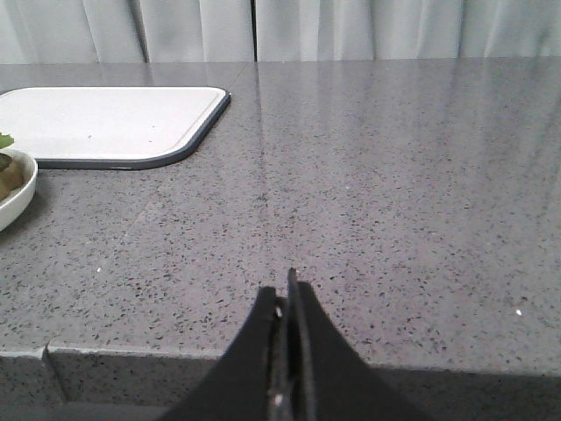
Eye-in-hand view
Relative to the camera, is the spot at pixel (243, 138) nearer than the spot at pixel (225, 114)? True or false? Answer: true
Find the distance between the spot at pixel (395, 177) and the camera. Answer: around 34.2 centimeters
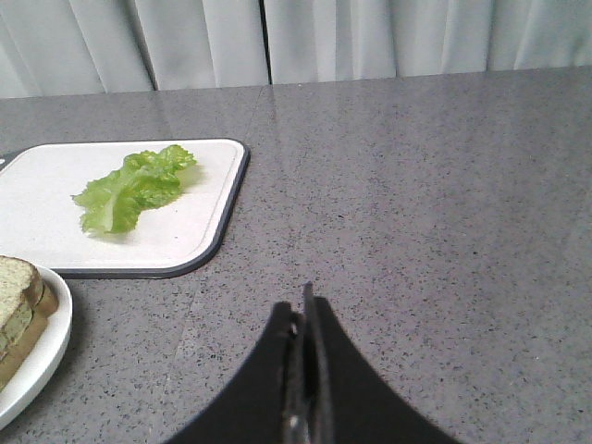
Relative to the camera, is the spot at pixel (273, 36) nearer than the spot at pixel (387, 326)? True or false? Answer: false
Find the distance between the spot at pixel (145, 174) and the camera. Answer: around 48.0 centimeters
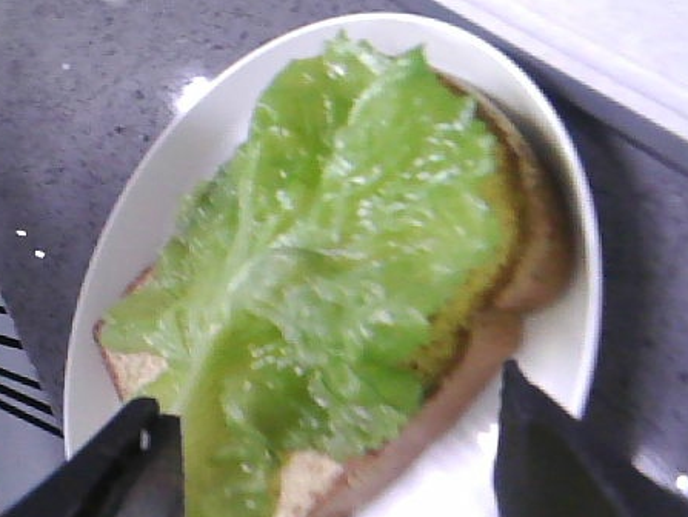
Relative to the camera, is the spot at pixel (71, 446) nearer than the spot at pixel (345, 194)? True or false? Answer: false
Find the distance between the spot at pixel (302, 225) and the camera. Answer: around 18.2 centimeters
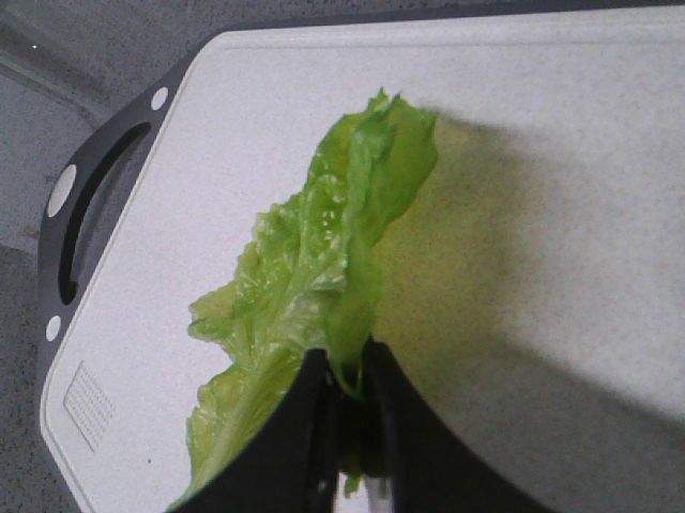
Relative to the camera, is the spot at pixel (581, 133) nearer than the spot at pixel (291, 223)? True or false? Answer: true
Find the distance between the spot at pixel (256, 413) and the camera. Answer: around 13.7 centimeters
